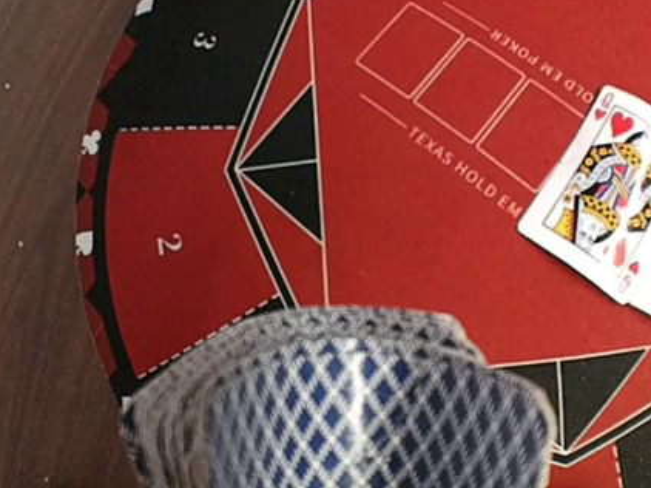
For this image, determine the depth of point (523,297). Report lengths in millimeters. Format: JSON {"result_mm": 213}
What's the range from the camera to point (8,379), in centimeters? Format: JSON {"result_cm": 27.2}
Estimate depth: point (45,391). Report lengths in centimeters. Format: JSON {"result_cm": 26.3}
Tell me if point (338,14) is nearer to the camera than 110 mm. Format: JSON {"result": false}
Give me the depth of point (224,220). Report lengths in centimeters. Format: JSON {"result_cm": 25.1}
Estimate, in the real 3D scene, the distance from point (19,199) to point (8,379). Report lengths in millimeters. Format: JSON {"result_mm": 113}
